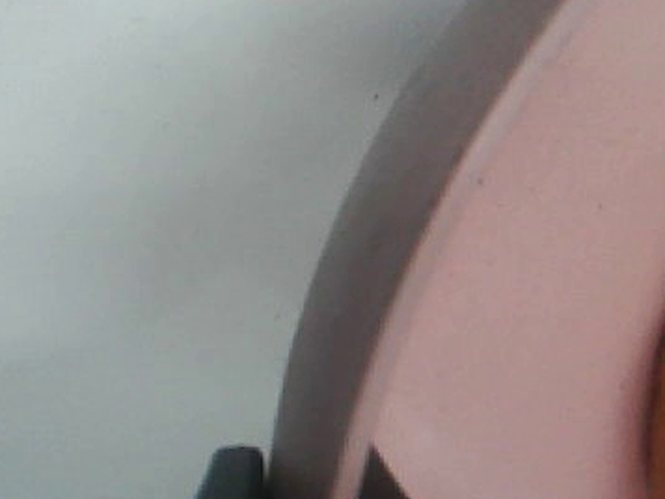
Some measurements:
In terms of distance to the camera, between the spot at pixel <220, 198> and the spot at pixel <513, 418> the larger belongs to the spot at pixel <220, 198>.
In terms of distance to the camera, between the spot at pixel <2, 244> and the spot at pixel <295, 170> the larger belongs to the spot at pixel <295, 170>.
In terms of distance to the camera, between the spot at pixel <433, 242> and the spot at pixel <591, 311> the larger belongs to the spot at pixel <591, 311>.
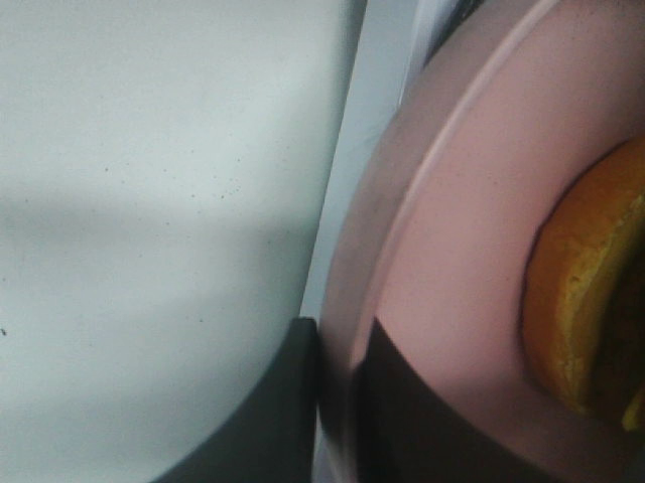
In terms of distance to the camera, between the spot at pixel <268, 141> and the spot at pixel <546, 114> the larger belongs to the spot at pixel <268, 141>.
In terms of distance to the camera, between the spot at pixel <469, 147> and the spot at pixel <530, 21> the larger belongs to the spot at pixel <469, 147>.
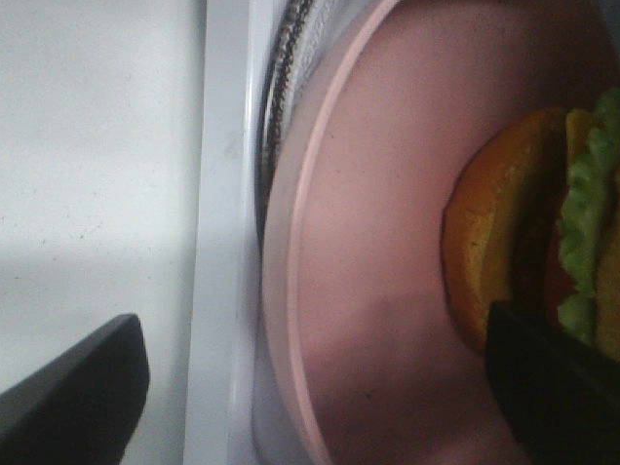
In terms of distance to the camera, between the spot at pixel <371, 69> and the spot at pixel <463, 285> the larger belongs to the spot at pixel <463, 285>.
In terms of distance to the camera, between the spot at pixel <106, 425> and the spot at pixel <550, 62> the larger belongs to the spot at pixel <550, 62>.
